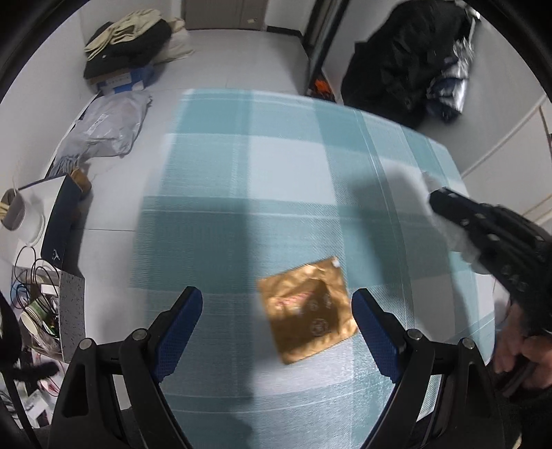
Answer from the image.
A string stretched from the spot at x=406, y=248 to the spot at x=434, y=275 would measure 51mm.
Going straight from the gold wrapper at pixel x=306, y=309 to the checked tablecloth at pixel x=276, y=155 covers 131mm.
Seen from the camera, the gold wrapper at pixel x=306, y=309 lies at a depth of 138mm.
Looking at the checked tablecloth at pixel x=276, y=155 and the spot at x=421, y=112, what sits nearer the lens is the checked tablecloth at pixel x=276, y=155.
The range from the camera to the spot at x=434, y=275 is 175mm.
The direct distance between the spot at x=301, y=277 and the spot at x=421, y=112 works out to 466mm.
The distance from the camera to the spot at x=301, y=277 is 145mm.
The spot at x=346, y=116 and the spot at x=315, y=183 sit about 130mm from each other.
